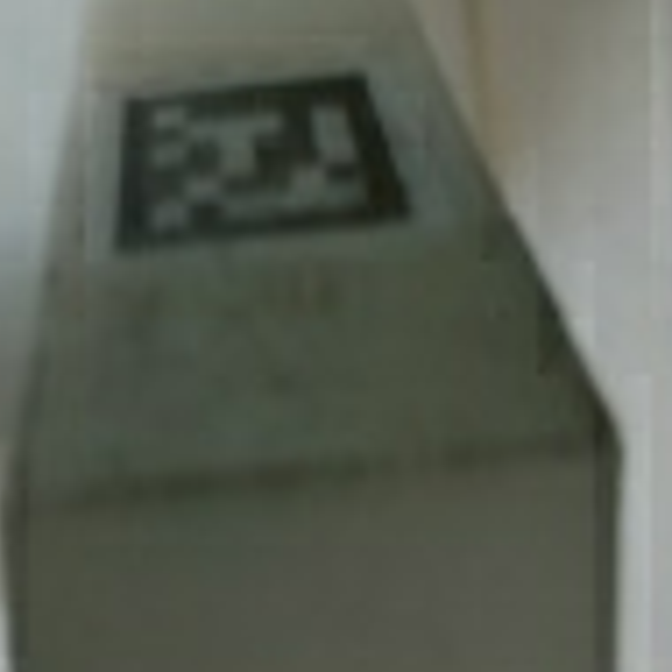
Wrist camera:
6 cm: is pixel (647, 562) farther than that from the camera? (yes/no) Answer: Yes.
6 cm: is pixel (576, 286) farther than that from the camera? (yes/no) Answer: Yes.
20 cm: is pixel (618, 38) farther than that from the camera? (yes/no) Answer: No.
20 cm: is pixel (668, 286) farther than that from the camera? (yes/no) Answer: No.
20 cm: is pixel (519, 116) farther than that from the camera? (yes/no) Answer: No.
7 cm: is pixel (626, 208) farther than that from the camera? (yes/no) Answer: Yes.
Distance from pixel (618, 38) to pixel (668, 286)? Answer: Approximately 1.7 cm.
